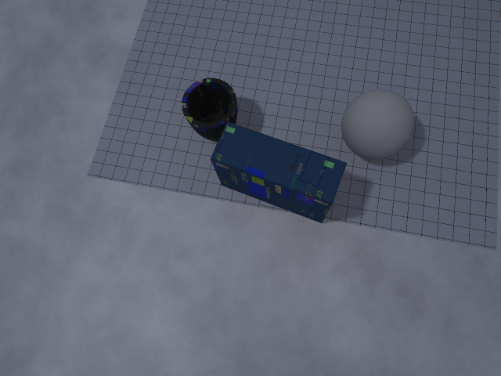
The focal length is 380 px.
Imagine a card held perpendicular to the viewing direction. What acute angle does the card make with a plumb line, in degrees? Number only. 72
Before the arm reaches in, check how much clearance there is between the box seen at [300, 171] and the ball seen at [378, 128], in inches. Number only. 1.3
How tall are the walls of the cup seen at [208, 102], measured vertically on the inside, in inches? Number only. 1.8
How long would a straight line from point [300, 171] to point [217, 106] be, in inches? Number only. 5.5
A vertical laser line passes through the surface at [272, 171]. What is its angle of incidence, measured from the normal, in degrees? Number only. 0
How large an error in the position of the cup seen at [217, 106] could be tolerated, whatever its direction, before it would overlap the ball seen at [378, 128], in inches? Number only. 4.0
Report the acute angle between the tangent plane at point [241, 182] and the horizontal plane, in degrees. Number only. 90
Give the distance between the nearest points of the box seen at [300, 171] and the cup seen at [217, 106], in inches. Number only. 0.5
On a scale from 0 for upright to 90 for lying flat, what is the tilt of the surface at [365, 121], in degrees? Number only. 53
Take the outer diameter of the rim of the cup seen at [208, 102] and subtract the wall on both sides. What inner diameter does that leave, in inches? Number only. 1.7
